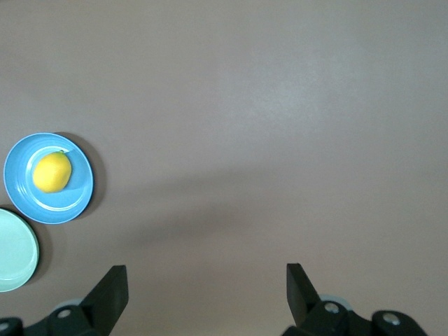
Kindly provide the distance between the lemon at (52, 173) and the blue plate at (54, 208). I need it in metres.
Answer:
0.106
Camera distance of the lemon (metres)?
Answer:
0.532
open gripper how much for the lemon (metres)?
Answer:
0.079
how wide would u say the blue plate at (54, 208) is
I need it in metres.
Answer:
0.193
